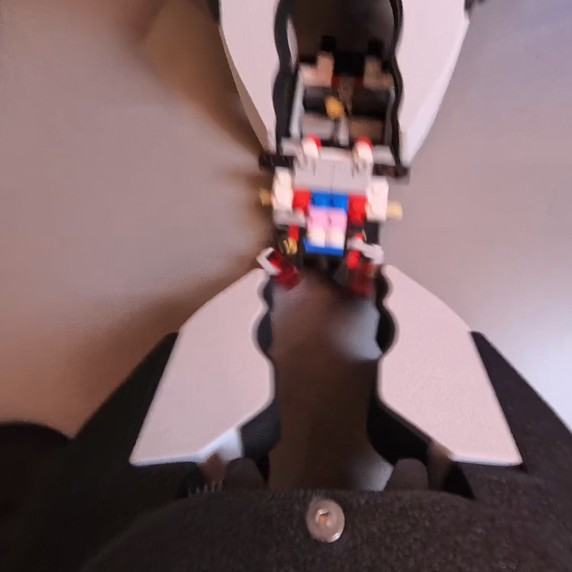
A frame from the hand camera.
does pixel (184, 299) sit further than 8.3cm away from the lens yes
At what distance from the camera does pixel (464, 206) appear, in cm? 14.8cm
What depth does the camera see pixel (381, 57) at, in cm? 16.5cm
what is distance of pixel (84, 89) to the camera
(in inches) 7.8in
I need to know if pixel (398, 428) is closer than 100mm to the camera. yes
